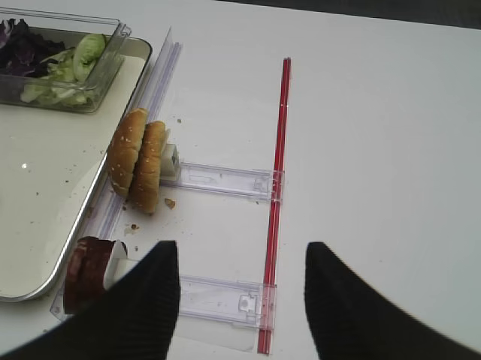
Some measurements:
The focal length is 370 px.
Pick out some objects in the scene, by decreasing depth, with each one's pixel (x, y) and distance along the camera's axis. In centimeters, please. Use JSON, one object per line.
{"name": "purple lettuce", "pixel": [22, 52], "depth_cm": 46.5}
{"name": "green lettuce", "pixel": [86, 54], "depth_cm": 45.5}
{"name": "clear plastic container", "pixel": [86, 95], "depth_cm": 43.4}
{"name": "metal tray", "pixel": [52, 161], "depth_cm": 40.7}
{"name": "hamburger bun", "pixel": [143, 191], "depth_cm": 33.2}
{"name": "clear plastic dispenser rack", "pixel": [238, 304], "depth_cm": 32.6}
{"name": "hamburger bun", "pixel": [122, 154], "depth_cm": 31.5}
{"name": "red strip", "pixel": [264, 336], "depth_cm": 31.2}

